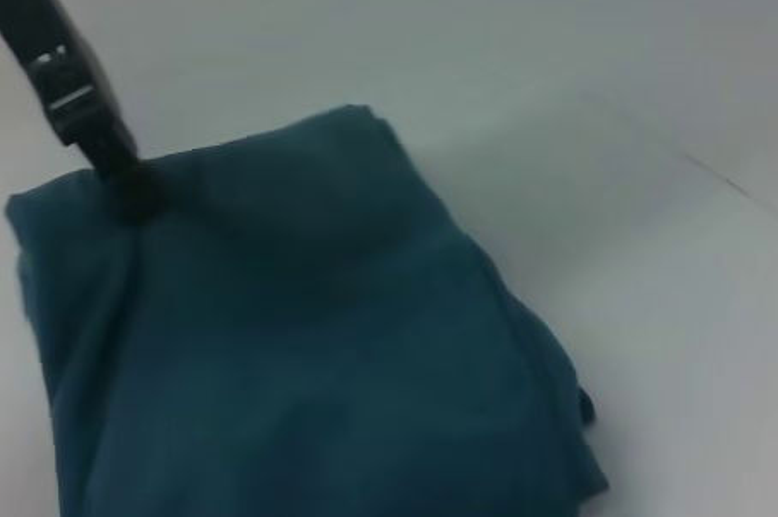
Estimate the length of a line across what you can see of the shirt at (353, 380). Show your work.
Real span: about 21.5 cm
Edges: (53, 432), (560, 346)
Apparent span = sqrt((560 - 53)^2 + (432 - 346)^2) = 514 px
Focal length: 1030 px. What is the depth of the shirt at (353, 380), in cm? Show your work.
Distance = focal length * real span / apparent span = 1030 * 21.5 / 514 = 43.1 cm
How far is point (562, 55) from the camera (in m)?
0.635
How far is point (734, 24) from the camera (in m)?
0.655
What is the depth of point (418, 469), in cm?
39.8
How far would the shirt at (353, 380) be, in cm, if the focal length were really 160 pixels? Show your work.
Distance = focal length * real span / apparent span = 160 * 21.5 / 514 = 6.7 cm
